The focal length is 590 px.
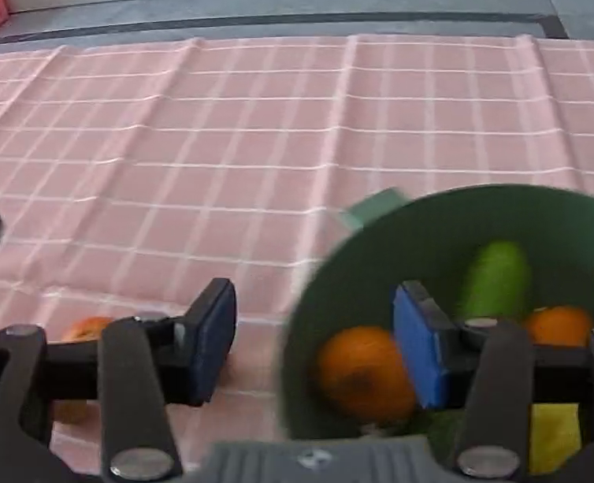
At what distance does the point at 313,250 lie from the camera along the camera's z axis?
1.190 feet

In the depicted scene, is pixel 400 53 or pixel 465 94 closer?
pixel 465 94

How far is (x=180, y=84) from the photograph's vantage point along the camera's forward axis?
1.730 ft

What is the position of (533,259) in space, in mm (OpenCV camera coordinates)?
(116, 11, 277)

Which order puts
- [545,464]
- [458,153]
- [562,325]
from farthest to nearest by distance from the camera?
[458,153] > [562,325] > [545,464]

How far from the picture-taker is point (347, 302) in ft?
0.849

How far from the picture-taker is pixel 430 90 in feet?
1.554

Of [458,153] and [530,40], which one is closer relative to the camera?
[458,153]

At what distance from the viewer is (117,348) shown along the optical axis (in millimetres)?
90

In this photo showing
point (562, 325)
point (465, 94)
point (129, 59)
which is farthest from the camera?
point (129, 59)

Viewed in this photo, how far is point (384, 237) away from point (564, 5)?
4.814ft

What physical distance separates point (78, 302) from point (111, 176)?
0.408 feet

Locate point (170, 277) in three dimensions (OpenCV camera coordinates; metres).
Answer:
(-0.078, 0.023, 0.362)

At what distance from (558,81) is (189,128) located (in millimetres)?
318

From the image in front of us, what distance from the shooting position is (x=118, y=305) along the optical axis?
13.78 inches

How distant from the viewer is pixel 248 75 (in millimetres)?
526

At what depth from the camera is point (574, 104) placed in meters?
0.436

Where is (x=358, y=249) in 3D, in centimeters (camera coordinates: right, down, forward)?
(2.7, 0.4, 26.0)

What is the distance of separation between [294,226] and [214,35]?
4.059ft

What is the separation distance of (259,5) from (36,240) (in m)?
1.364

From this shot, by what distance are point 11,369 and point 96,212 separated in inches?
13.98

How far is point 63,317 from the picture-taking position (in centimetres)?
34.8

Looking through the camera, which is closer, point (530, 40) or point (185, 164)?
point (185, 164)
